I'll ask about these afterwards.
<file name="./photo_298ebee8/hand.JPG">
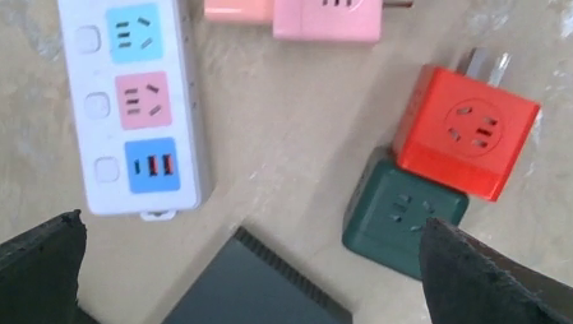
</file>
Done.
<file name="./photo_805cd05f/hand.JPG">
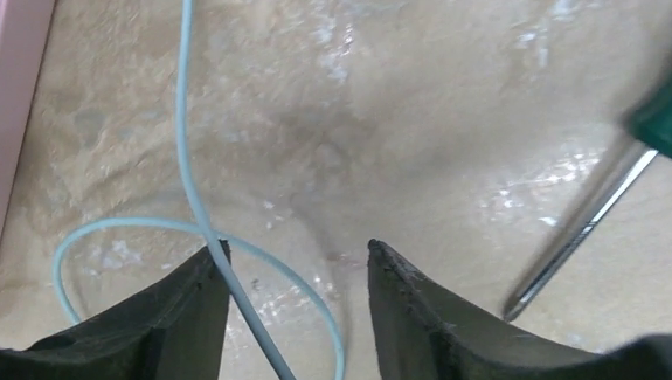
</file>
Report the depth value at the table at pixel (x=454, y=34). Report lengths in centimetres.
Estimated at 16.2 centimeters.
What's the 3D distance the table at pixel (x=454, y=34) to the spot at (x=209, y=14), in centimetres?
Straight line: 8.1 centimeters.
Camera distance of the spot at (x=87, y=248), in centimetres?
Somewhere near 20.1 centimeters.
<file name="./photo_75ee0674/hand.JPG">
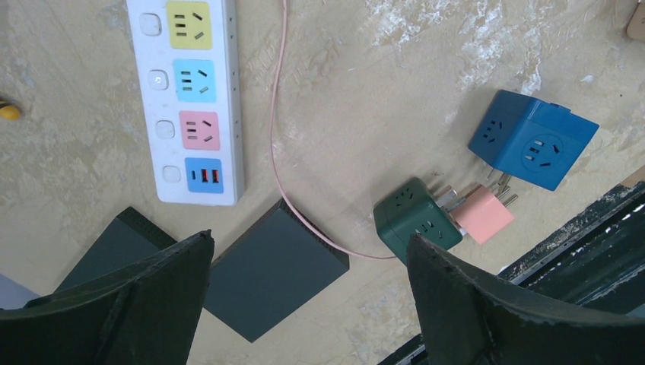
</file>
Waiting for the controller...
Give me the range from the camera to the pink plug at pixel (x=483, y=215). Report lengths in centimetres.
It's 30.8 centimeters away.
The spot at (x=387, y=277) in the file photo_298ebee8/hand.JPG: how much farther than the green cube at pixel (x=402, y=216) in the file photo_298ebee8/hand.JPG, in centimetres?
6.8 centimeters behind.
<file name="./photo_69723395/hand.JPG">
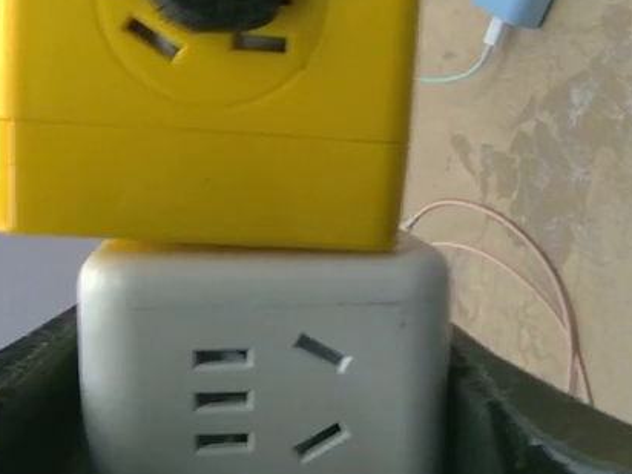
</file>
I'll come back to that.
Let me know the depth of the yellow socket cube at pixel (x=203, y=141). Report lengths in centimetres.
I'd say 8.9 centimeters.
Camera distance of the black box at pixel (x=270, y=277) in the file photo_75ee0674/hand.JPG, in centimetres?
Maybe 34.9 centimeters.
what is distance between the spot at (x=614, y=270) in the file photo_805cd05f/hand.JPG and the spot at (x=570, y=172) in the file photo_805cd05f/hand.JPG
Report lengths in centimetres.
That's roughly 3.9 centimeters.
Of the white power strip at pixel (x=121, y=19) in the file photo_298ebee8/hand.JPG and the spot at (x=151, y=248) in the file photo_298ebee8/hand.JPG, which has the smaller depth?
Closer: the white power strip at pixel (x=121, y=19) in the file photo_298ebee8/hand.JPG
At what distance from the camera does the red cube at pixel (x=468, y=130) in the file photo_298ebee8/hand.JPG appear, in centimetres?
It's about 29.3 centimeters away.
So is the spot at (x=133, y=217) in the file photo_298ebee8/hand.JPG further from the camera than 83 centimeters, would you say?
No
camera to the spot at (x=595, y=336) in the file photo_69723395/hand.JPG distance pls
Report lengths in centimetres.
Depth: 35.4 centimeters.
